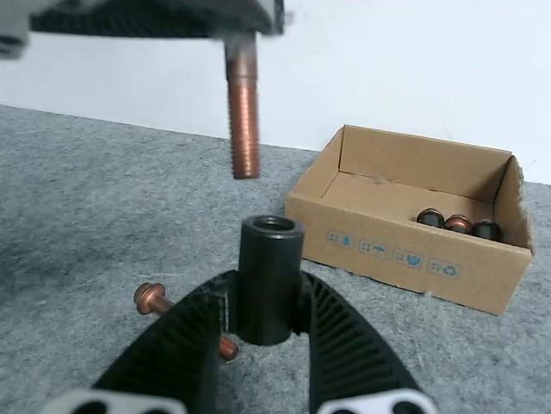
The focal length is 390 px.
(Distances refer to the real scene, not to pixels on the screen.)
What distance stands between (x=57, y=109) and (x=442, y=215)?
0.541 metres

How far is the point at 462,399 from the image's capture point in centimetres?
20.0

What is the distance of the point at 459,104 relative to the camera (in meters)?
0.389

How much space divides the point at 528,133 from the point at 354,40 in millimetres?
193

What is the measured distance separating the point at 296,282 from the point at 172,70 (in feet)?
1.406

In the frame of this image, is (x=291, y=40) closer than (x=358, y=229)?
No

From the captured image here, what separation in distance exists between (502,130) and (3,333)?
44.0 cm

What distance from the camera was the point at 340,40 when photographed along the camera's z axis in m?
0.395

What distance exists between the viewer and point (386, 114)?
1.366ft

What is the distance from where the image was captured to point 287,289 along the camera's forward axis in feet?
0.370

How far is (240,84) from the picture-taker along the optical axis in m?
0.117

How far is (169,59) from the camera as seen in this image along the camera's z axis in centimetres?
46.8

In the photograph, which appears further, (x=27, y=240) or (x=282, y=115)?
(x=282, y=115)

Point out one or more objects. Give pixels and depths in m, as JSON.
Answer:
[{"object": "box", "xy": [482, 276], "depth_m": 0.237}, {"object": "black sleeve", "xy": [269, 276], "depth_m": 0.110}, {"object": "loose copper bolt", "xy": [151, 297], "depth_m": 0.242}]

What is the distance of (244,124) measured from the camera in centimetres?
11.8

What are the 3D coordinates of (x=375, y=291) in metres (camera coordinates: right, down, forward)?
(0.061, 0.057, 0.265)

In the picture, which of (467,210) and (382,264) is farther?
(467,210)

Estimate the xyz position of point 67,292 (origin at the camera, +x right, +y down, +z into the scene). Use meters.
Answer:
(-0.145, 0.057, 0.260)
